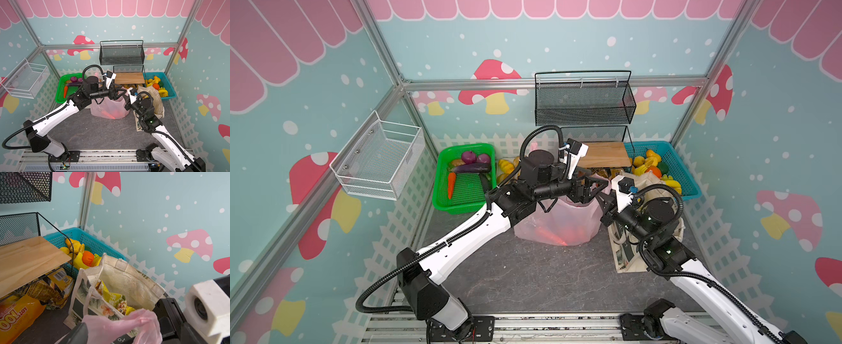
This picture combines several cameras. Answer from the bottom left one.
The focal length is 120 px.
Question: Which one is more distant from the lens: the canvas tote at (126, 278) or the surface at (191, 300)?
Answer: canvas tote at (126, 278)

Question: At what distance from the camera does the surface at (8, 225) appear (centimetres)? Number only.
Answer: 48.6

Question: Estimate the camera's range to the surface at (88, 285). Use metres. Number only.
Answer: 0.317

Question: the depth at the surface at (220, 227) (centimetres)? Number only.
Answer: 41.0

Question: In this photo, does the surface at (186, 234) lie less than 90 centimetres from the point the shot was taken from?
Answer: Yes

